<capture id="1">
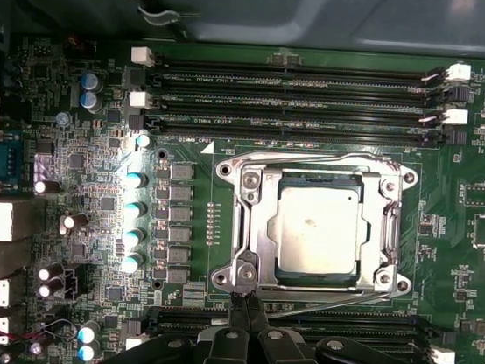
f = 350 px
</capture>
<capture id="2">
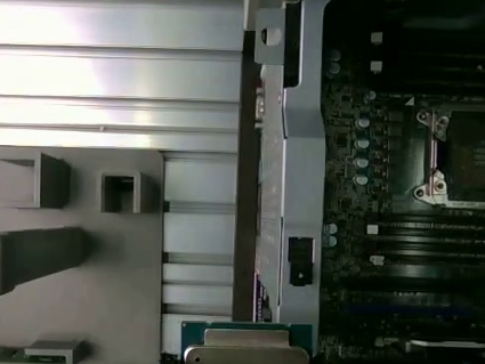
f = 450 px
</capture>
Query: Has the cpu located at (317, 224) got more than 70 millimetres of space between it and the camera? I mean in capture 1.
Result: Yes.
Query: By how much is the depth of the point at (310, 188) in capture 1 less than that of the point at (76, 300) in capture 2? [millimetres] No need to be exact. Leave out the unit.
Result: 164
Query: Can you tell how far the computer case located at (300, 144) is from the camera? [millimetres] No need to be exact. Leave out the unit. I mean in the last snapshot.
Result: 184
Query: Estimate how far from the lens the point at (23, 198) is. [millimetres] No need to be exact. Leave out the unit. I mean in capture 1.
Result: 159
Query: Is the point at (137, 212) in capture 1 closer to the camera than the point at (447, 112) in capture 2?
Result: Yes.
